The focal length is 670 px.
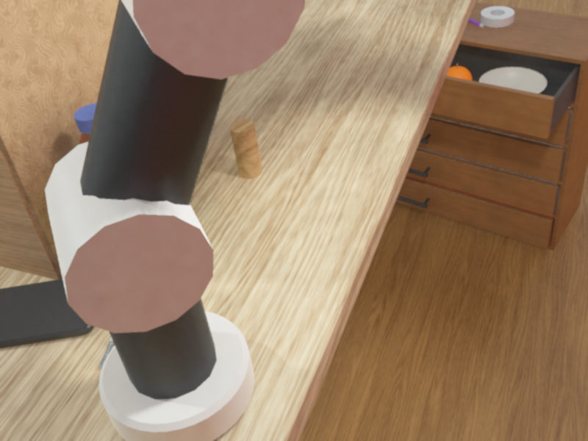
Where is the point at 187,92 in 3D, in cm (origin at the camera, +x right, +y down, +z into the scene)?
(-5.6, -6.8, 35.8)

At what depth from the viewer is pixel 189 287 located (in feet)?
1.361

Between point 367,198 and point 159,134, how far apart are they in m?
0.366

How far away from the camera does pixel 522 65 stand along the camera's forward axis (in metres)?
1.467

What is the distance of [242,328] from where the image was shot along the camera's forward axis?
22.80 inches

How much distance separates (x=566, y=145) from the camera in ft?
4.787

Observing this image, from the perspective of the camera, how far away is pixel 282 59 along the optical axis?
0.976 meters

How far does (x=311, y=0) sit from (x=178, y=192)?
0.830 meters

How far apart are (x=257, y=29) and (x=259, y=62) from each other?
18 mm

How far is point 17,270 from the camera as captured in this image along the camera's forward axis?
67.4 centimetres

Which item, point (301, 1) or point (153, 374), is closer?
point (301, 1)

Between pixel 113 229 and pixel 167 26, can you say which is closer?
pixel 167 26

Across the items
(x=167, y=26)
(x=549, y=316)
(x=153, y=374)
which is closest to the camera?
(x=167, y=26)

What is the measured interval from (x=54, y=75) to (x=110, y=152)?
266 mm

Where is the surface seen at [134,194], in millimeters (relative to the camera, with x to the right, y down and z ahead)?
(-91, -15, 382)

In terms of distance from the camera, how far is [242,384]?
1.629ft

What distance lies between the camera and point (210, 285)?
62.6cm

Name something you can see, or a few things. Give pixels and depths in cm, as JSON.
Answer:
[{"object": "cylinder", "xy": [246, 148], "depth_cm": 72.6}]
